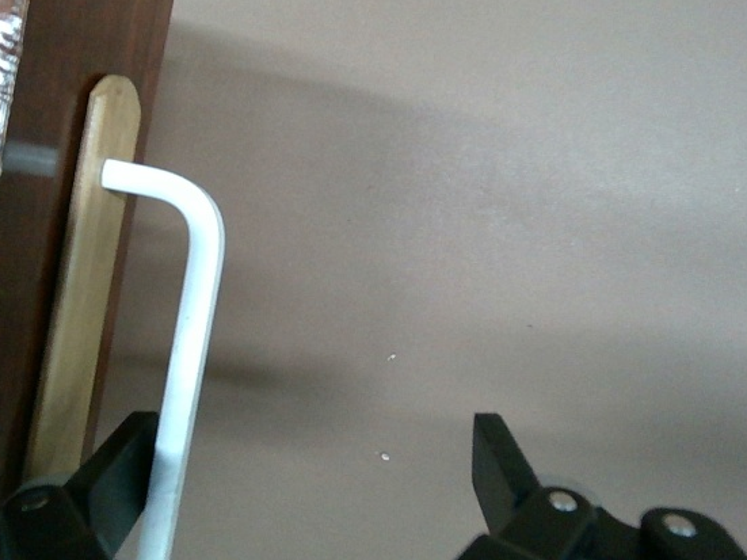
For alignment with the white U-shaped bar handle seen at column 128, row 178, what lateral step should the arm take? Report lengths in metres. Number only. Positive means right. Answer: -0.046
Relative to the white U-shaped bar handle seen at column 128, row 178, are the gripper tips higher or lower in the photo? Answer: lower
